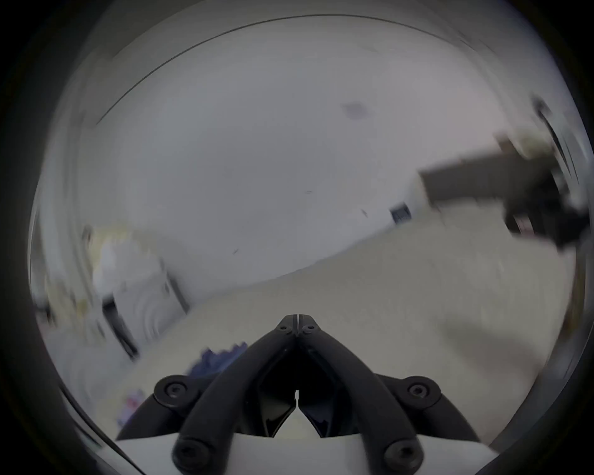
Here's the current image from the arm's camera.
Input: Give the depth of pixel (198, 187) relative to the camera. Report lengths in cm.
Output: 116.9 cm
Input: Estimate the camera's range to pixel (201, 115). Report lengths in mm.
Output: 1086 mm
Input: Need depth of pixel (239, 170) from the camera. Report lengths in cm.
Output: 116.6 cm
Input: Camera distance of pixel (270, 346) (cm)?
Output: 7.5 cm
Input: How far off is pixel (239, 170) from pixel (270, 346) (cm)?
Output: 127.8 cm
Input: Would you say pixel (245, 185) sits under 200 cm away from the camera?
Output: yes
